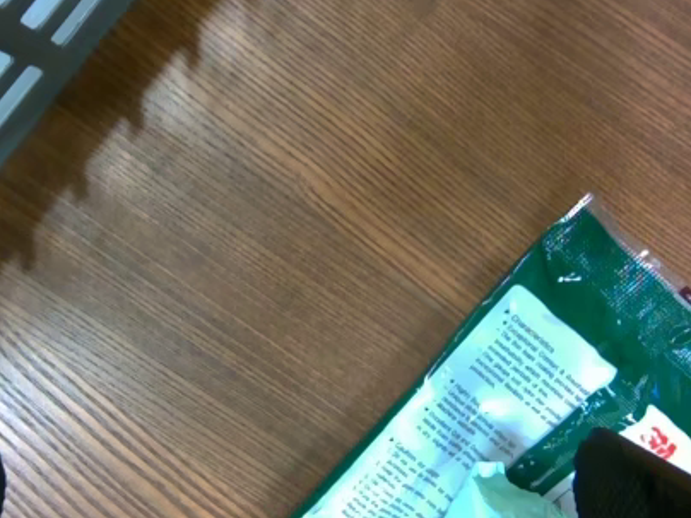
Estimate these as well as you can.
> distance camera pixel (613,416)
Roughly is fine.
23 centimeters
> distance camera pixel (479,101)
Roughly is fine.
23 centimeters
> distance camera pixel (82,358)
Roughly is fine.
23 centimeters
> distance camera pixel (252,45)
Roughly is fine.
23 centimeters
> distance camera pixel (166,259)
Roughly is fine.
23 centimeters
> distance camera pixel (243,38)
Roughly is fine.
23 centimeters
